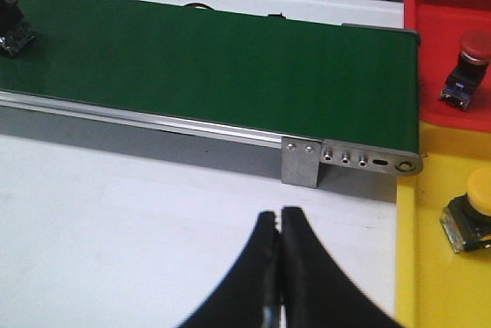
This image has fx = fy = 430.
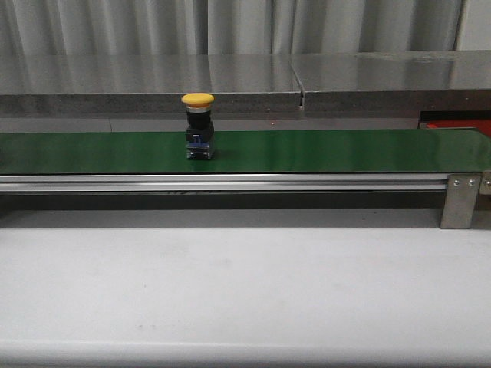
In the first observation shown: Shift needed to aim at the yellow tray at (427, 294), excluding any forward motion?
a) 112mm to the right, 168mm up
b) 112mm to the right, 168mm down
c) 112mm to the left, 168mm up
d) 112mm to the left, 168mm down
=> b)
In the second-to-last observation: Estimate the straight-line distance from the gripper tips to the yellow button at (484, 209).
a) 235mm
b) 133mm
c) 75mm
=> a)
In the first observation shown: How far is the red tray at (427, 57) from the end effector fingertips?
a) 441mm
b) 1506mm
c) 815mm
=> a)
